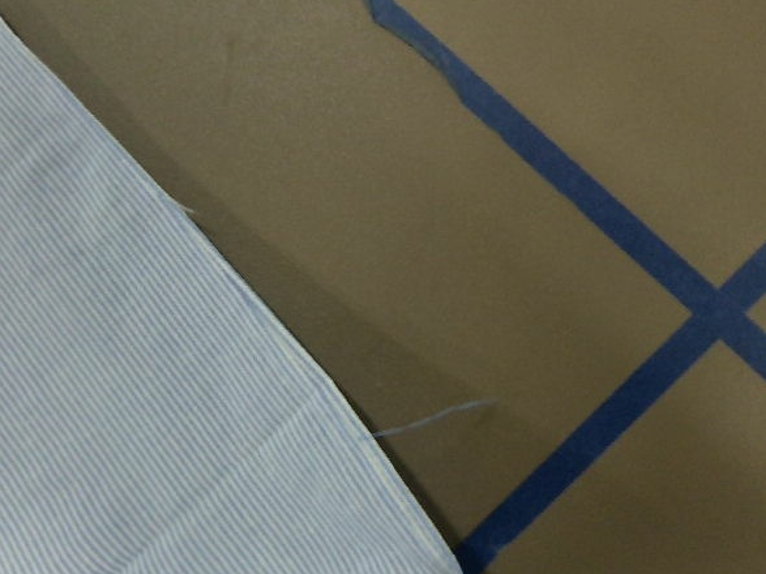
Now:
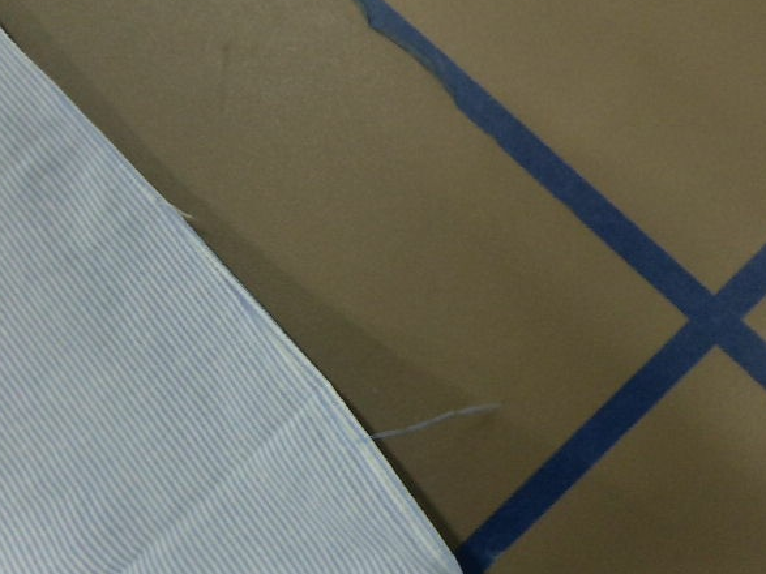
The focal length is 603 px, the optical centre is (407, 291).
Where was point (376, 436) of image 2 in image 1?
[377, 434]
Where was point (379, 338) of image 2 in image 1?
[383, 332]
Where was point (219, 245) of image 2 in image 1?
[224, 240]
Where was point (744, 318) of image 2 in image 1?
[747, 313]
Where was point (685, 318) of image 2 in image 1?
[689, 313]
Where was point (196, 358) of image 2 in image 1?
[201, 352]
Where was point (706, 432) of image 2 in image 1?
[709, 426]
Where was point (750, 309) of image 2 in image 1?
[753, 304]
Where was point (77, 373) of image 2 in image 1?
[82, 368]
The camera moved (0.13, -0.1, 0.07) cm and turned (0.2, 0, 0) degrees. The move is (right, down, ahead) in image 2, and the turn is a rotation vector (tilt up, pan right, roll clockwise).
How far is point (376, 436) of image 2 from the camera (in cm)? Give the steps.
In image 1: (377, 434)
Lens distortion: small
Without the rotation = (377, 434) rotated by (-0.2, 0, 0) degrees = (377, 436)
Shift in x = 377 - 376 = 1 px, too small to triangulate
Depth by eye ~ 18.9 cm
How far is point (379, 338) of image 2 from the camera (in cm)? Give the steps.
In image 1: (383, 332)
Lens distortion: small
Without the rotation = (383, 332) rotated by (-0.2, 0, 0) degrees = (383, 334)
Shift in x = 383 - 379 = 4 px, too small to triangulate
Depth by eye ~ 19.3 cm
